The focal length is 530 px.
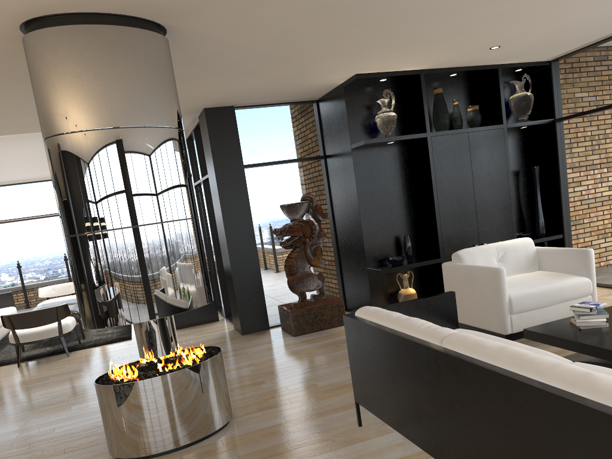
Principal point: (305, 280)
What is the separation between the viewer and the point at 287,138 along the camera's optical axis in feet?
21.6

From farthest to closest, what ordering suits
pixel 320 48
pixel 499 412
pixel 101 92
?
pixel 320 48, pixel 101 92, pixel 499 412

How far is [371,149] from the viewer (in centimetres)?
604

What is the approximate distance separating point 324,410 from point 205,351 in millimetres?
952

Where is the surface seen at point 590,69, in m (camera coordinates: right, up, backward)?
(3.19, 2.36, -5.90)

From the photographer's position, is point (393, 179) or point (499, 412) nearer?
point (499, 412)

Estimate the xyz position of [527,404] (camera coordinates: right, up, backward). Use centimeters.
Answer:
(77, -43, -184)

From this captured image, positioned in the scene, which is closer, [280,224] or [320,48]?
[320,48]

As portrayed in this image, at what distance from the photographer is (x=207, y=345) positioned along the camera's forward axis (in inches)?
247

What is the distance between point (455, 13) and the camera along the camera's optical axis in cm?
405

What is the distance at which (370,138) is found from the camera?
6033 millimetres

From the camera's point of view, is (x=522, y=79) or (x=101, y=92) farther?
(x=522, y=79)

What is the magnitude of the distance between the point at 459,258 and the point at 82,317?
3.19 m

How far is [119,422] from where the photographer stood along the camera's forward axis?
132 inches

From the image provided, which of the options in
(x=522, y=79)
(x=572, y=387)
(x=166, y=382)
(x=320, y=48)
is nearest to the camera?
(x=572, y=387)

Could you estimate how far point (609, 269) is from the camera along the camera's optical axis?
616 cm

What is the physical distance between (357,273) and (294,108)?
7.24 ft

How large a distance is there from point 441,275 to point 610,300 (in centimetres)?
175

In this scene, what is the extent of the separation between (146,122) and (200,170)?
4274 millimetres

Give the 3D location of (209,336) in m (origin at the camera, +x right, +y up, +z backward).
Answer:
(-1.23, -0.72, -6.70)

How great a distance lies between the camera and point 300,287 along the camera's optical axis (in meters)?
6.09

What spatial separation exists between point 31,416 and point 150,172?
2.70 m

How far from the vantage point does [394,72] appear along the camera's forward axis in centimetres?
568
